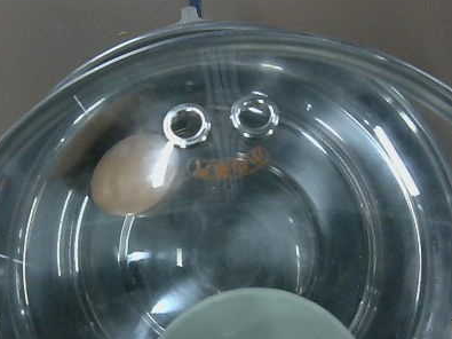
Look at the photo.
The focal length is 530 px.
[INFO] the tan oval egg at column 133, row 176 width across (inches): 1.7
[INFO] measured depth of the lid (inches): 10.3
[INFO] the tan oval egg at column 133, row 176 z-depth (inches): 9.8
